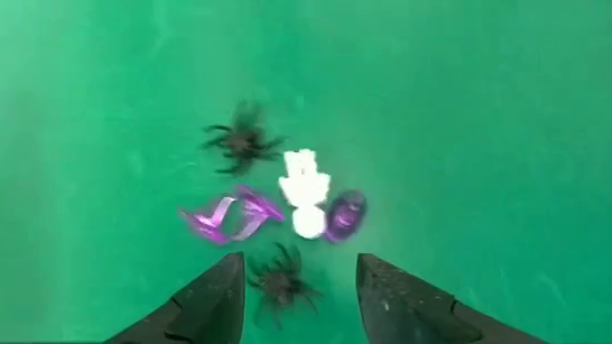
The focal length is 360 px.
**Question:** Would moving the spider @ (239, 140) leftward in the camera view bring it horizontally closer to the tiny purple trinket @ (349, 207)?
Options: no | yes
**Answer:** no

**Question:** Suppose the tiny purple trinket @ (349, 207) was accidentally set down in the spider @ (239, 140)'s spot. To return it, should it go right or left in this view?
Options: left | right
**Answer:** right

